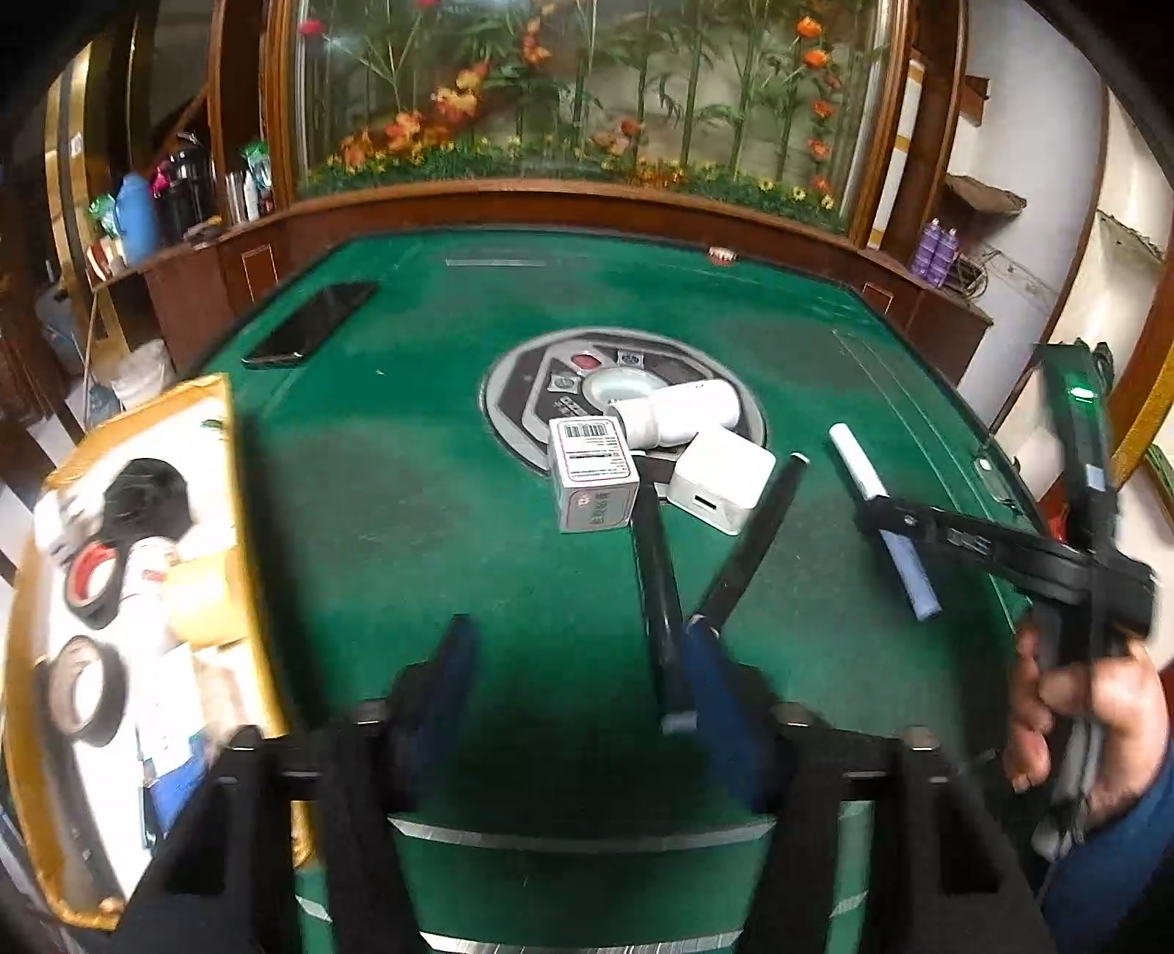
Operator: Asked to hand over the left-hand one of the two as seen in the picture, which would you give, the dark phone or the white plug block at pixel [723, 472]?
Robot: the dark phone
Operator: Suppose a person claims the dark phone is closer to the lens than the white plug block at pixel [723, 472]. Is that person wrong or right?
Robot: wrong
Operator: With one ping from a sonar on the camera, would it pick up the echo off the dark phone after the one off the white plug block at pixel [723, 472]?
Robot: yes
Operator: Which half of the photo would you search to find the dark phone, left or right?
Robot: left
